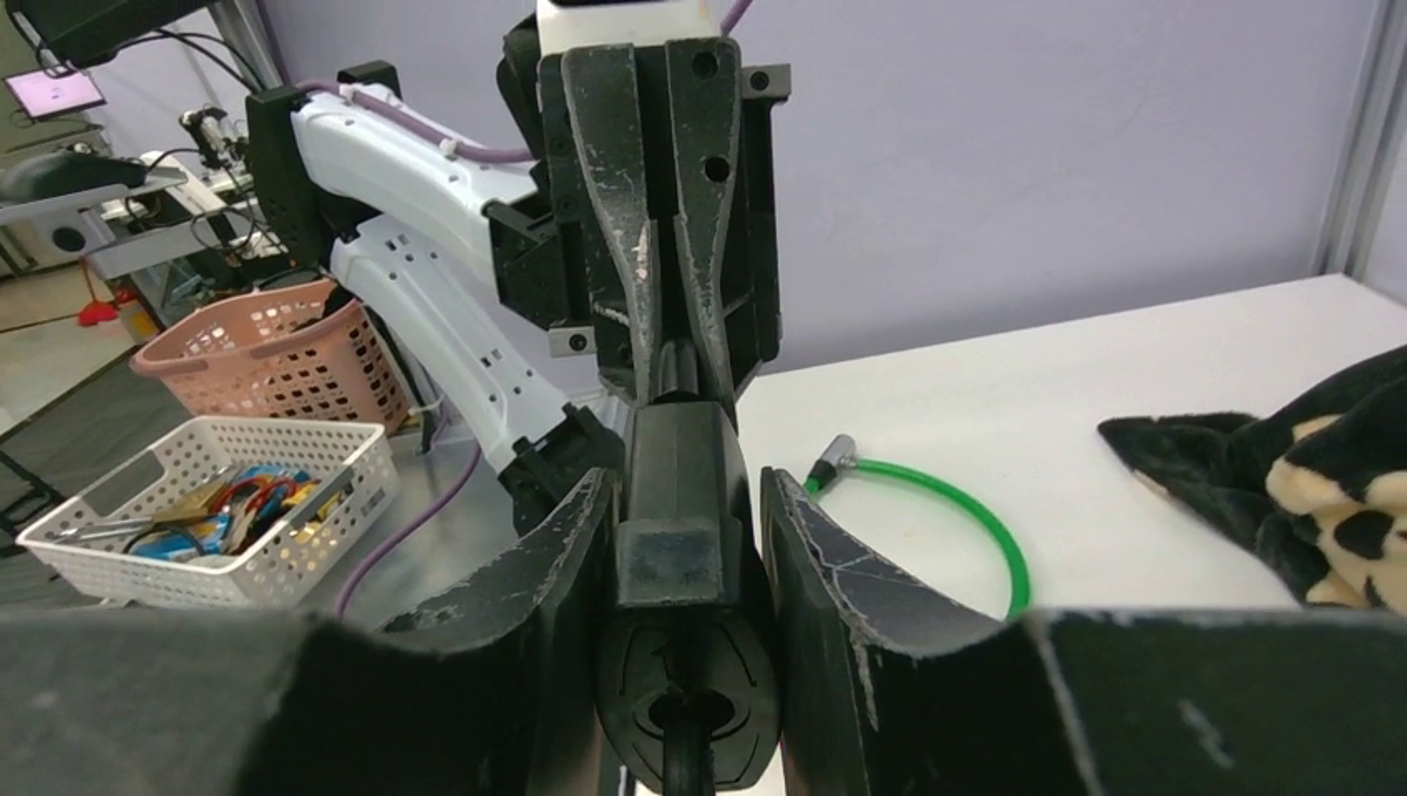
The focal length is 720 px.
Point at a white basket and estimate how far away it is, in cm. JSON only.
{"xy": [296, 451], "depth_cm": 79.2}
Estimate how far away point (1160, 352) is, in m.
0.682
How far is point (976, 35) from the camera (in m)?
0.654
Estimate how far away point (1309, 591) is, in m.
0.424
